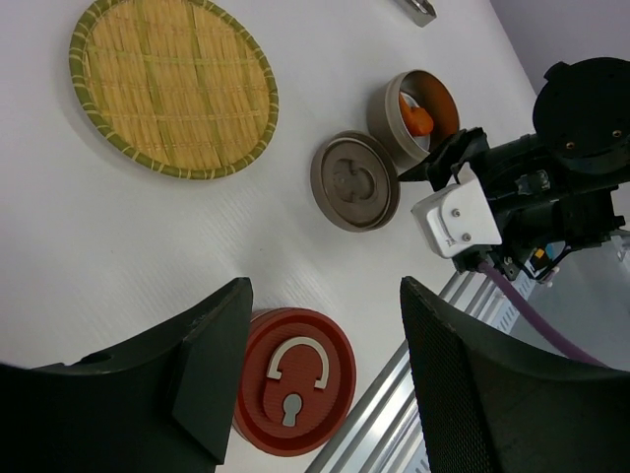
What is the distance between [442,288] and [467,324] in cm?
43.7

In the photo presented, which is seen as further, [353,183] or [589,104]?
[353,183]

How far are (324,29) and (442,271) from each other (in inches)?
13.43

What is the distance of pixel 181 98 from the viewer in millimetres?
349

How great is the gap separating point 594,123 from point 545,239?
0.407 m

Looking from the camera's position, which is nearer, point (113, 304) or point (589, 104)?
point (589, 104)

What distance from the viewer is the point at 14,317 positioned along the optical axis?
0.882ft

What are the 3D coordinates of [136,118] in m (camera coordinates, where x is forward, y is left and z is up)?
(0.320, 0.154, 0.099)

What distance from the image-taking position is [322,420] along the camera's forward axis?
0.322m

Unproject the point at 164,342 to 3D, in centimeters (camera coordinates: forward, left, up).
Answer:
(8.4, 3.4, -2.3)

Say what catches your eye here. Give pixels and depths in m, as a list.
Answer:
- red lid (295, 378): 0.312 m
- lunch box (382, 110): 0.449 m
- food (417, 118): 0.491 m
- bare woven plate (174, 87): 0.347 m

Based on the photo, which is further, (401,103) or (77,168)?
(401,103)

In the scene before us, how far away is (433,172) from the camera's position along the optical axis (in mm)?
319

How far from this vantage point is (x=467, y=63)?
617mm

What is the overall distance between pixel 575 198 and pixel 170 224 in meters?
0.513

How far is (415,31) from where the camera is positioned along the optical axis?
1.828ft

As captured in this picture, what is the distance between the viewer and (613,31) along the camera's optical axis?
2.113 ft

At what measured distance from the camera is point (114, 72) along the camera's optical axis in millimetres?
316
